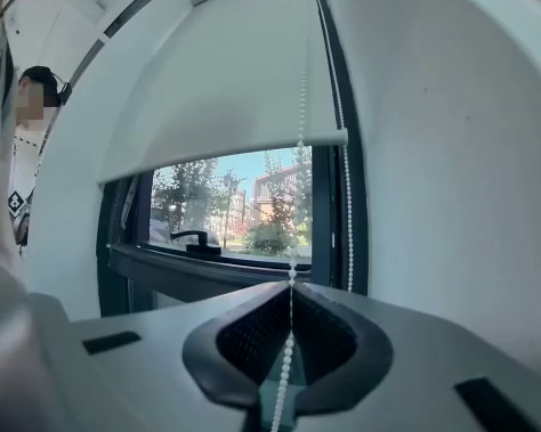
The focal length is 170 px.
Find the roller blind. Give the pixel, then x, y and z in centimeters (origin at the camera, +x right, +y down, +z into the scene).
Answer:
(214, 83), at (-13.3, -28.8, 31.6)

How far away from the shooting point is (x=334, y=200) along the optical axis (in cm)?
26.7

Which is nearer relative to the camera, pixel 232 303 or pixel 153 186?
pixel 232 303

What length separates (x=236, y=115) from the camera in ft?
0.93

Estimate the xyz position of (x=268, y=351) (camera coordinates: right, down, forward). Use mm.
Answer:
(-3, 76, 85)

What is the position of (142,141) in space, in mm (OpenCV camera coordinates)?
(-331, -178, 370)

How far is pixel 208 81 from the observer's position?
0.32 metres

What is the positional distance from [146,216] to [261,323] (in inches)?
26.64

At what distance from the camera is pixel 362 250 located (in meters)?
0.21

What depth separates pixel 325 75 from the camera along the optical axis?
23.9 cm

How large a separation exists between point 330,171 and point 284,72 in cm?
21.4

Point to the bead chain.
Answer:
[292, 268]

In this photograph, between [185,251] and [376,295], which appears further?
[185,251]

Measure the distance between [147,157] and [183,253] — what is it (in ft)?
0.89

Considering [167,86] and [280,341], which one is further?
[167,86]

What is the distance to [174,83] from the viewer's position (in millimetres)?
367

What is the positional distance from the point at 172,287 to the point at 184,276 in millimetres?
56

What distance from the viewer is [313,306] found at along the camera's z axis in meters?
0.08

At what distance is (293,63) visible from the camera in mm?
263
